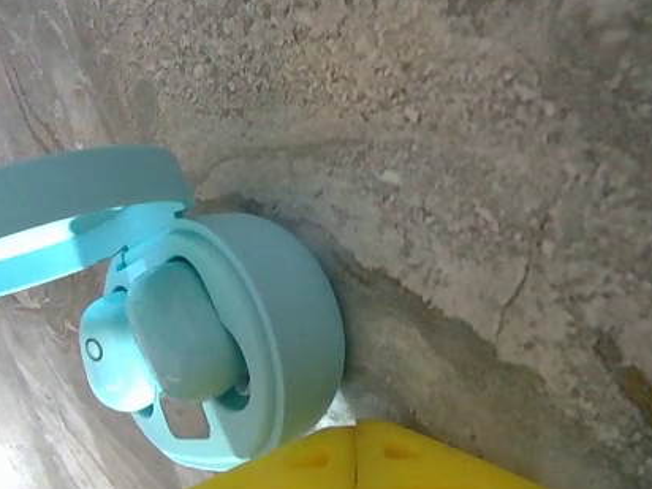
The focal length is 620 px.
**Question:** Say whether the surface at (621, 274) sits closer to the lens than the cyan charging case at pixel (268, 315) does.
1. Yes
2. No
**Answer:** 1.

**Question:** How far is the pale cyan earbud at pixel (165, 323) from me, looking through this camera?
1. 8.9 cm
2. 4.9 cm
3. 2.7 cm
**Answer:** 1.

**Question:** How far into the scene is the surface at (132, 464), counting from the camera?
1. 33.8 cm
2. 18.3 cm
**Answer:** 2.

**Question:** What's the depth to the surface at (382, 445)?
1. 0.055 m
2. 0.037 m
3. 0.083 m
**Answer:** 3.

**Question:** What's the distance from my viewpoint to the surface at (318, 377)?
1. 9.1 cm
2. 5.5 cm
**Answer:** 1.

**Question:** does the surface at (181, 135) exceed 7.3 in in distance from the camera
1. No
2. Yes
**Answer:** 1.

